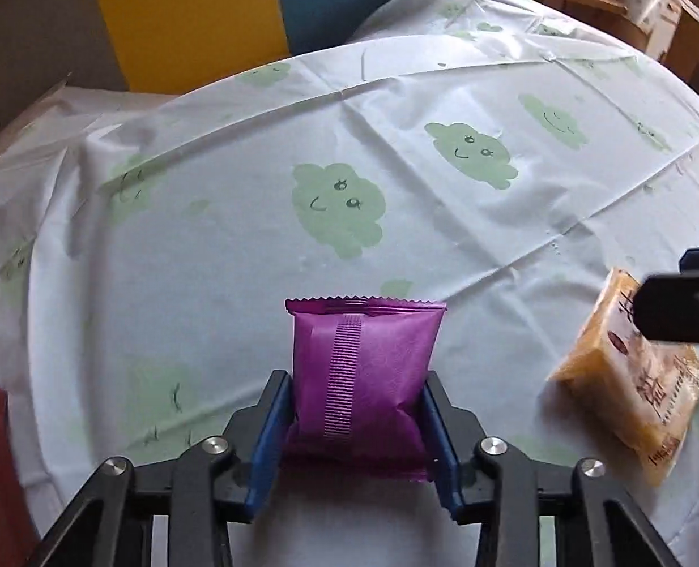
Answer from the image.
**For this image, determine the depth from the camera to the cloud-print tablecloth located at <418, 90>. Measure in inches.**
8.7 in.

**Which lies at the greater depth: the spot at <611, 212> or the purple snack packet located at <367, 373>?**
The spot at <611, 212>.

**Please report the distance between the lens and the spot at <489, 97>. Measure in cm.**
22.0 cm.

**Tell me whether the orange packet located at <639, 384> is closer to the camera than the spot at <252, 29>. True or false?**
True.

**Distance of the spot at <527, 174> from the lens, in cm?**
17.9 cm.

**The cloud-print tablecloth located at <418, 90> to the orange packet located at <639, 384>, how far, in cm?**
22.7 cm.

